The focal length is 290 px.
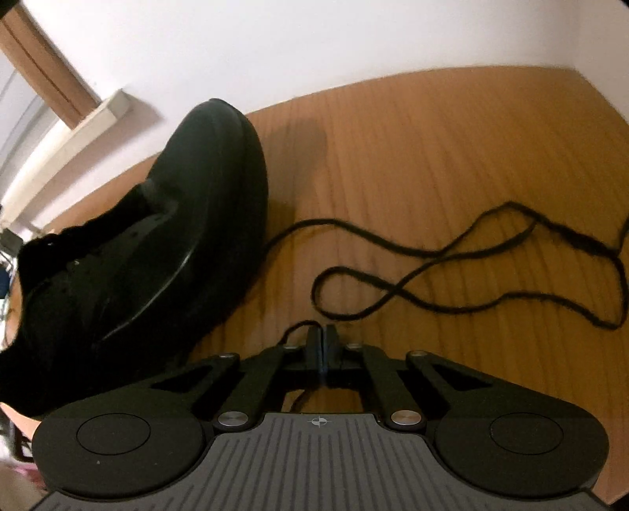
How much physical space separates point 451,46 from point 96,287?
36.4 cm

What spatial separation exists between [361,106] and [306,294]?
0.192 metres

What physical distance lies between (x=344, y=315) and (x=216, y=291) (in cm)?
7.9

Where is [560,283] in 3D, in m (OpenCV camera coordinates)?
(0.151, 0.011, 0.141)

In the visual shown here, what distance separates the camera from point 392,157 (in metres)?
0.217

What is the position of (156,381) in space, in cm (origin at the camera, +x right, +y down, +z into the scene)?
(-4.3, 3.0, 6.4)

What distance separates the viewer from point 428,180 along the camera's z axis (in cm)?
19.9

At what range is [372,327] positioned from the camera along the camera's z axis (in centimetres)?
16.8

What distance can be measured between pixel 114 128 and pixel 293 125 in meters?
0.237

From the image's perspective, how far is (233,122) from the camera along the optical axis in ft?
0.571

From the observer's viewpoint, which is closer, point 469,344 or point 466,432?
point 466,432

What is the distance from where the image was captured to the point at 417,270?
17.2 cm

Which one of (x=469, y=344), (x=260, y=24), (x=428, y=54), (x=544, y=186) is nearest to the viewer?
(x=469, y=344)

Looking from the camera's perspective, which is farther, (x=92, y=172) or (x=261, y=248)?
(x=92, y=172)

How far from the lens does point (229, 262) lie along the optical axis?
0.174 metres

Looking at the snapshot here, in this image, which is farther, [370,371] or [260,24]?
[260,24]

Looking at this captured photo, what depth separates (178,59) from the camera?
22.1 centimetres

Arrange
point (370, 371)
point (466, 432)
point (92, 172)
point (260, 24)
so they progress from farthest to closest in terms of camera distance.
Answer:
point (92, 172), point (260, 24), point (370, 371), point (466, 432)

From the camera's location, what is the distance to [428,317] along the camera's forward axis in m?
0.161

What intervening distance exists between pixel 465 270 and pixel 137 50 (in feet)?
1.177

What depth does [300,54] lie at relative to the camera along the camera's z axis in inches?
9.30

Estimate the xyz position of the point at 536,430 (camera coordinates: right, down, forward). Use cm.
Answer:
(4.6, 3.5, 4.3)

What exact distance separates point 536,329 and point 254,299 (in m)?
0.183
